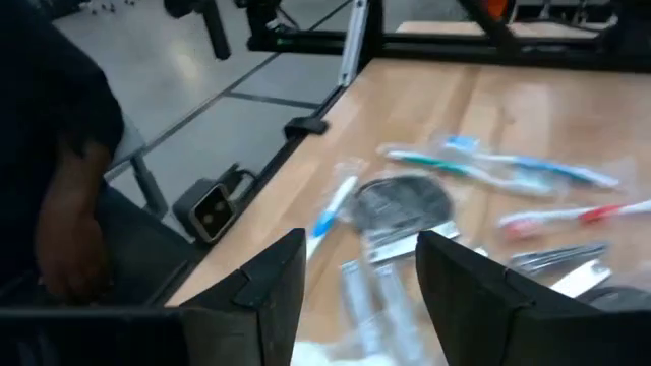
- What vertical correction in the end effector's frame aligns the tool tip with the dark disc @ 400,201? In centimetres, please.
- 6.8 centimetres down
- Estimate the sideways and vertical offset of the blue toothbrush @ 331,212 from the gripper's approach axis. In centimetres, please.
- 0.7 centimetres to the left, 8.2 centimetres down
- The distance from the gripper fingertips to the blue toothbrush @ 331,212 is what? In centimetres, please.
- 20.9 centimetres
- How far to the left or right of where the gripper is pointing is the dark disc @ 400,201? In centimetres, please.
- 5.8 centimetres to the right
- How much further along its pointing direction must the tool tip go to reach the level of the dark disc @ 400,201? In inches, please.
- 7.4 inches
